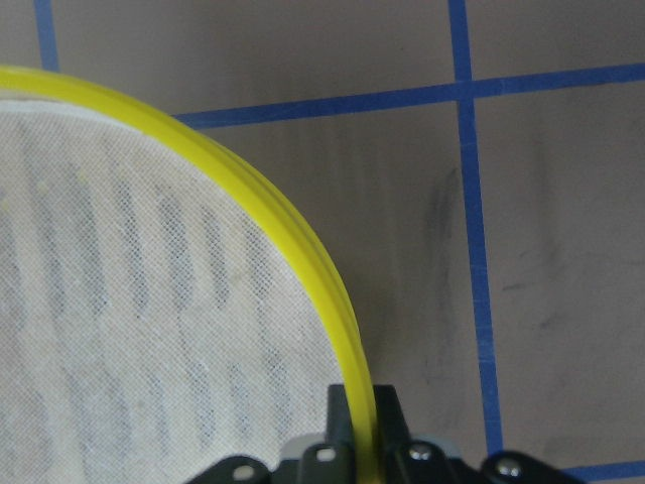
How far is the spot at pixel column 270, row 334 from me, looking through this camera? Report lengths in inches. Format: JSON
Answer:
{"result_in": 6.0}
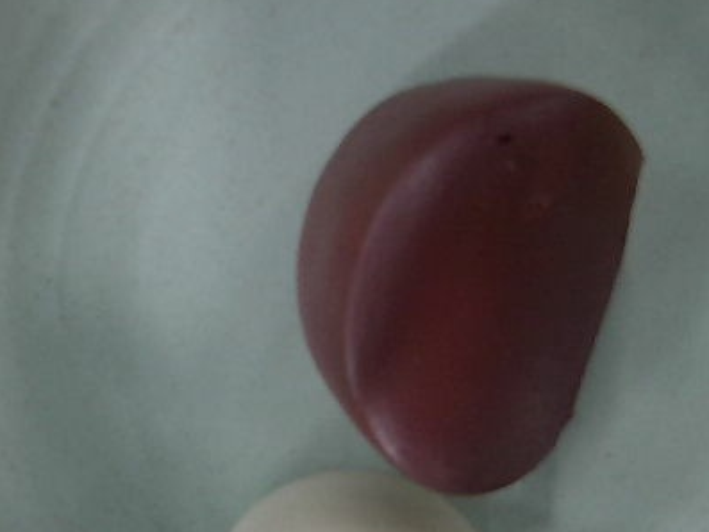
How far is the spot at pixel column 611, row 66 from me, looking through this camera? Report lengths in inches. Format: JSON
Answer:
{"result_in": 5.8}
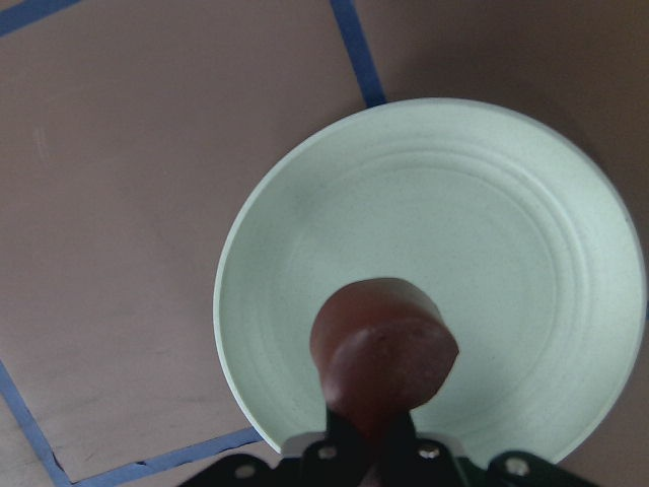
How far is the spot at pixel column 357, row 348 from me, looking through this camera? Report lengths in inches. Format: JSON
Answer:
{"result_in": 5.2}
